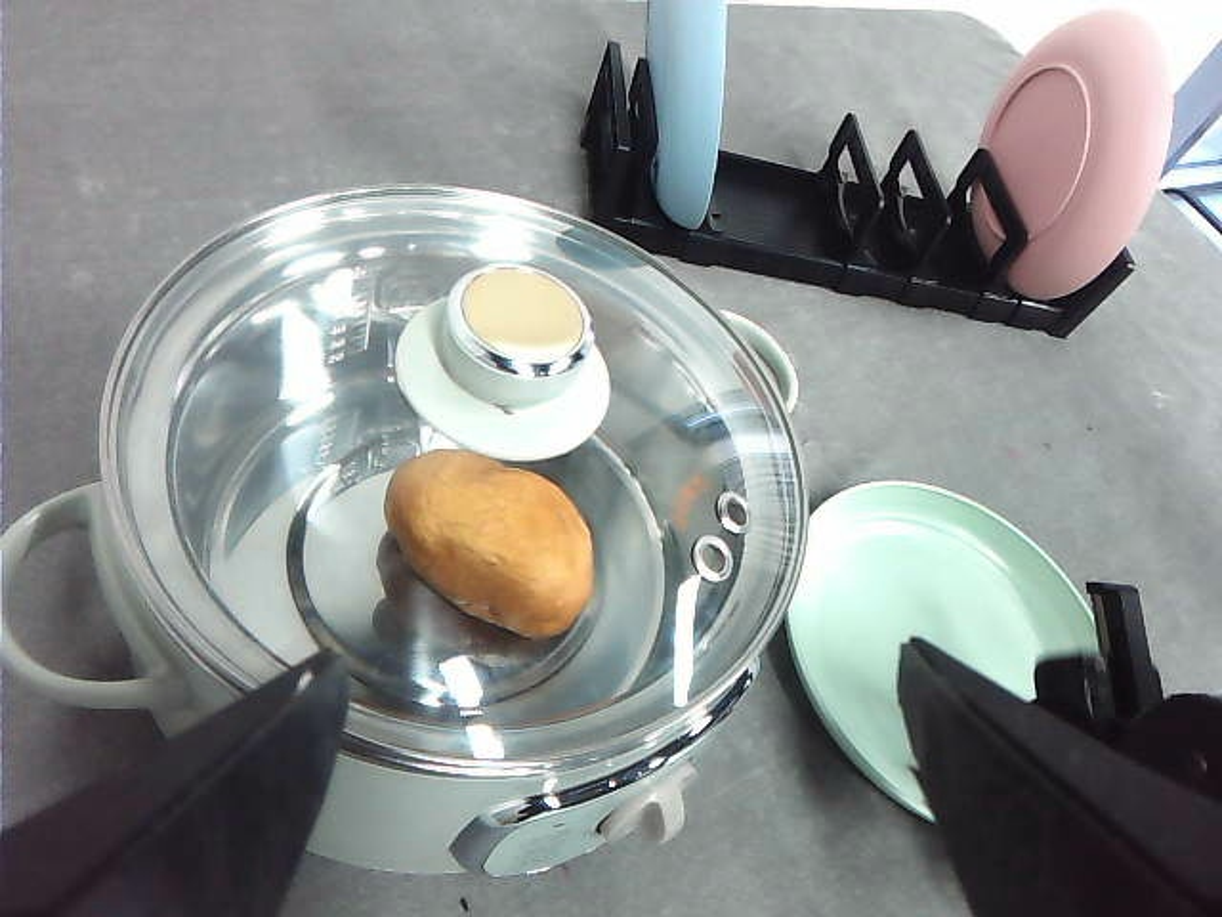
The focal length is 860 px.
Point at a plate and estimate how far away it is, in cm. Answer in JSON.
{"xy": [909, 562], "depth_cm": 52.2}
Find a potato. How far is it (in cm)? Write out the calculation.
Position in the image: (489, 533)
Edges: (386, 497), (593, 580)
Apparent size = √((593 - 386)² + (580 - 497)²) = 223 px
Actual size ≈ 8.9 cm
Distance from the camera = focal length · actual size / apparent size = 860 · 8.9 / 223 = 34.3 cm
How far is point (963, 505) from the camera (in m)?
0.536
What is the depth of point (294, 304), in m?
0.342
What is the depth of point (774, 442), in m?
0.353
